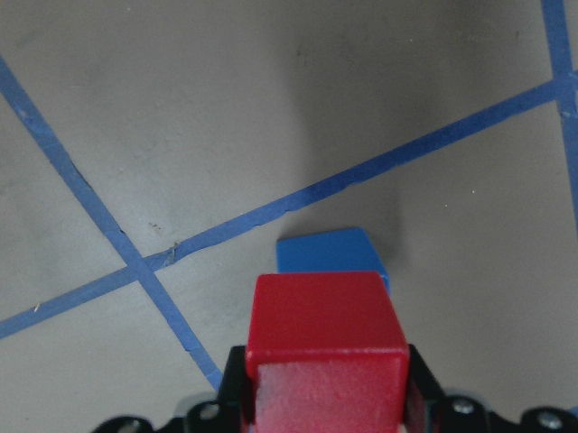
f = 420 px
Relative to the fingertips, is the red block at (328, 355) or the blue block at (340, 250) nearer?
Answer:
red block
